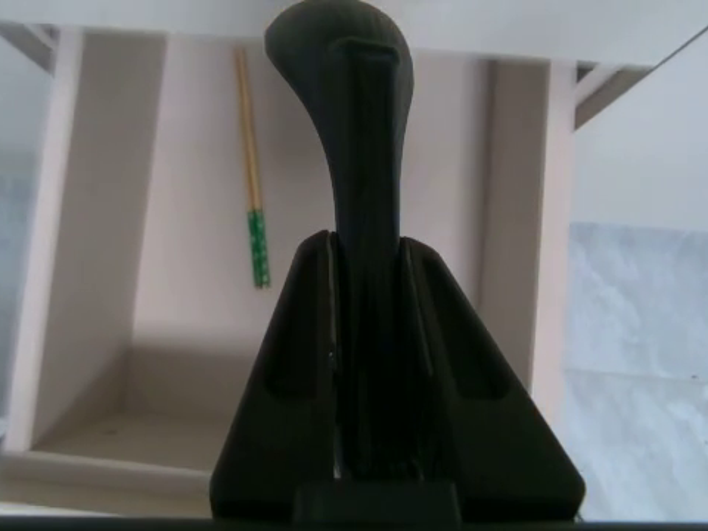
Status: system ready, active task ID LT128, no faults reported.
The drawer @ <47, 266> is how far from the camera? Use mm.

314 millimetres

Estimate the true distance between the chopsticks @ <251, 176> and the drawer @ <47, 266>. Use mm.

209 millimetres

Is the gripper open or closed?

Closed around something

ok so pixel <688, 278> and the chopsticks @ <251, 176>, which one is further away from the camera in this shot

pixel <688, 278>

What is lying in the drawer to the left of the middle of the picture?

It is a pair of wooden chopsticks with green patterned ends.

In this picture, how far from the camera is pixel <129, 120>? Use mm.

408 millimetres

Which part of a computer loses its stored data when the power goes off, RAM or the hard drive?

RAM

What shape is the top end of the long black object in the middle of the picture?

Rounded and bulb-like

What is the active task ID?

The active task ID is LT128.

